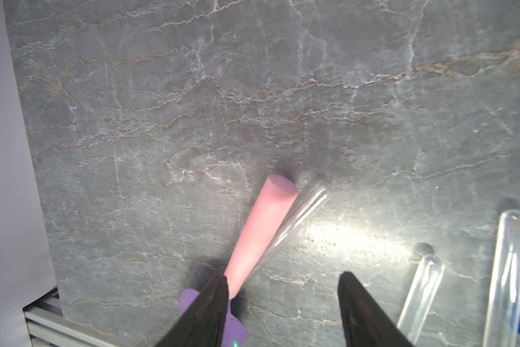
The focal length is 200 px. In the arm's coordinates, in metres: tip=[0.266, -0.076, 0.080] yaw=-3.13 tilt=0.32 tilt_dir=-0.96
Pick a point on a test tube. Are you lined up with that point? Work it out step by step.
Test tube: pixel (429, 272)
Spot straight below the gripper: (294, 220)
Error right in the image: about 0.102 m
Error up in the image: about -0.030 m
Image right, in the arm's axes = (cos(yaw), sin(yaw)) = (cos(-3.13), sin(-3.13)) = (-1.000, -0.012)
Image up, in the arm's axes = (-sin(yaw), cos(yaw)) = (0.012, -1.000)
Move = error right * image right + error up * image up = 0.102 * (-1.000, -0.012) + (-0.030) * (0.012, -1.000) = (-0.102, 0.029) m
Target = tip + move = (0.266, -0.076) + (-0.102, 0.029) = (0.164, -0.047) m
Length of the move = sqrt((-0.102)^2 + 0.029^2) = 0.106 m
Lined up (within 0.02 m)? 0.106 >= 0.02, so no
